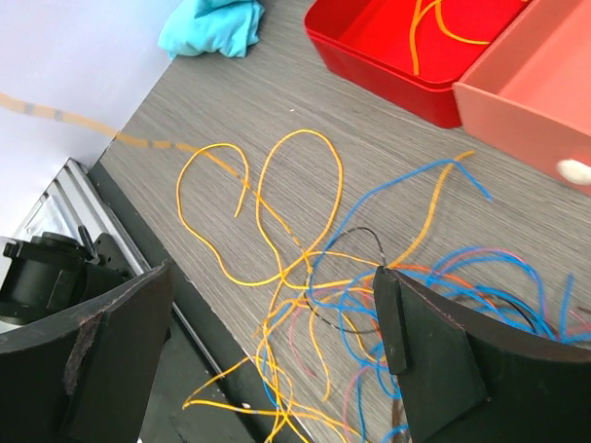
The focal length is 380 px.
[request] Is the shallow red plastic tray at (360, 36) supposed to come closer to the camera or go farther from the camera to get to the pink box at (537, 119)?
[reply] Closer.
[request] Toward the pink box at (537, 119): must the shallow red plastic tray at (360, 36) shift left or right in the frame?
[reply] Right.
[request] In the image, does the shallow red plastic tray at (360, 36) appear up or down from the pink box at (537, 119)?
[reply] Up.
